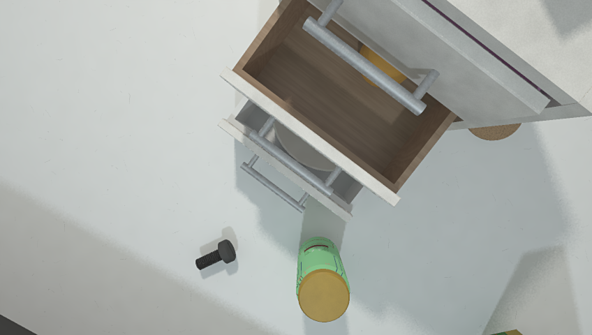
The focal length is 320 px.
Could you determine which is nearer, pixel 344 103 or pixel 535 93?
pixel 535 93

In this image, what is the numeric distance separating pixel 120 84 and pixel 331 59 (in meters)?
0.365

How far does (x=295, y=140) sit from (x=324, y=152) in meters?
0.186

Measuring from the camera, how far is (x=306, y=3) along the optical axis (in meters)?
0.383

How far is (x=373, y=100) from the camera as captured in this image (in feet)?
1.331

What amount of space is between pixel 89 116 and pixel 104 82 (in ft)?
0.210

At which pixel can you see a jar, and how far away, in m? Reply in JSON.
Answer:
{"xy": [321, 280], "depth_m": 0.393}

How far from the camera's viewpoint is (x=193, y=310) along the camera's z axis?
560 mm

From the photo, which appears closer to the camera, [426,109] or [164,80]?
[426,109]

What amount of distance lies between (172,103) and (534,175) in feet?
2.017

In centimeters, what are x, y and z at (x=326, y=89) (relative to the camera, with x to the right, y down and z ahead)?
(3.9, -9.9, 40.6)

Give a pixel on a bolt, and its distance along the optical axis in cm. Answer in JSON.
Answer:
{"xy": [217, 255], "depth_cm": 52.3}

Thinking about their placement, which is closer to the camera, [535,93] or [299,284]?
[535,93]

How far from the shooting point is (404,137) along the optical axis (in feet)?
1.338

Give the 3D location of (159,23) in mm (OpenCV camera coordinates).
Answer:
(-226, -238, 527)

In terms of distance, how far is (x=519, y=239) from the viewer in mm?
537

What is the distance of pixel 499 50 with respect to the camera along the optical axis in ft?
0.655

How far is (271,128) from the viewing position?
51.9cm

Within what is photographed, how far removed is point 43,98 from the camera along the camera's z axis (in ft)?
1.773
